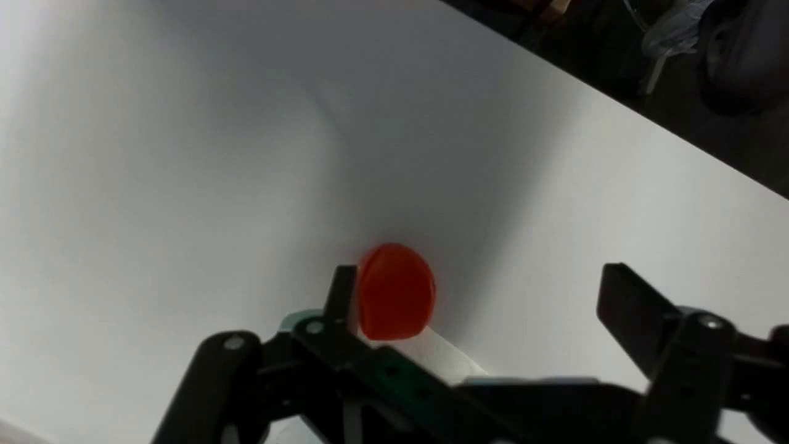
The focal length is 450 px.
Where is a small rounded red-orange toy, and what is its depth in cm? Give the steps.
Location: (396, 284)
Edge pixels: (396, 243), (396, 339)
Size in the image = 339 - 243 = 96 px
Physical size ≈ 5.9 cm
Depth = focal length * physical size / size in the image = 450 * 5.9 / 96 = 27.7 cm
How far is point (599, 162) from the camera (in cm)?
31.0
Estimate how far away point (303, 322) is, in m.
0.116
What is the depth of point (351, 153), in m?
0.288
